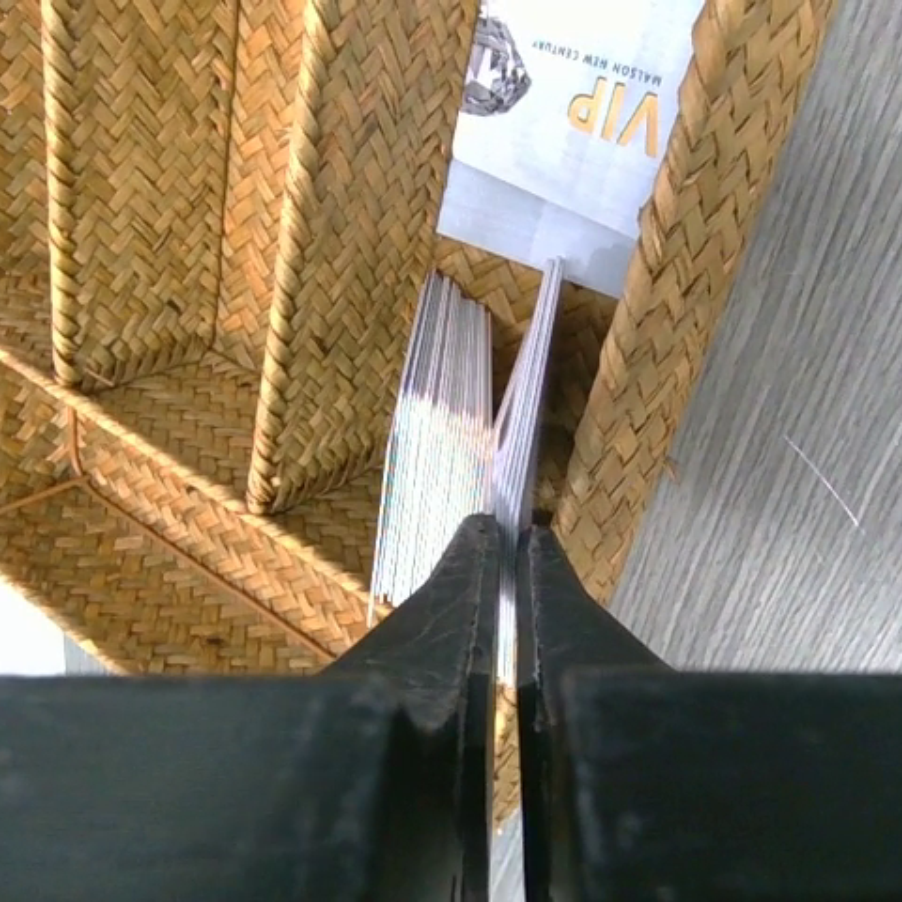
Question: Sideways move to line up with the brown woven tray seen at (171, 160), please.
(1) 0.104 m right
(2) 0.104 m left
Answer: 2

Question: Would the hand remain short of the brown woven tray seen at (171, 160) following a 0.3 m forward move along its axis?
(1) No
(2) Yes
Answer: 1

